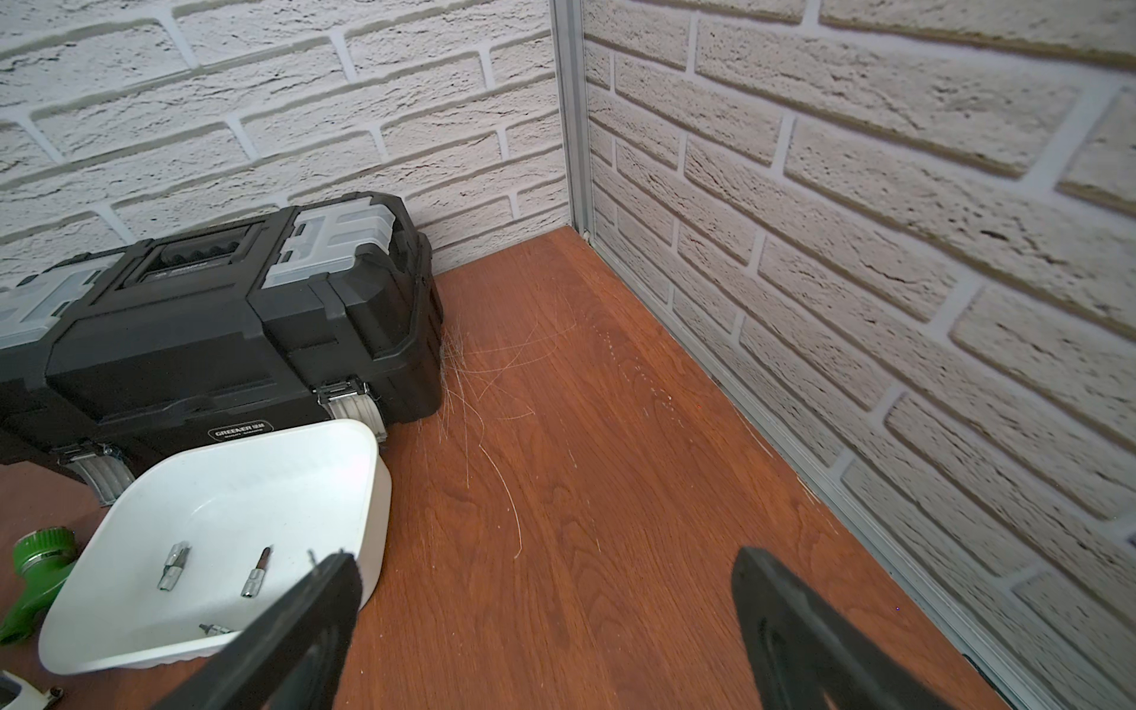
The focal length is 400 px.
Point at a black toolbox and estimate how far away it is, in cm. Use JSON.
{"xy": [175, 344], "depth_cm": 32.9}
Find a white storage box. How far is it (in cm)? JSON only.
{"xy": [289, 491], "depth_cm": 40.3}
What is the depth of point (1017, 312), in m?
0.211
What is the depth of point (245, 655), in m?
0.065
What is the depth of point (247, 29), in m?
0.428
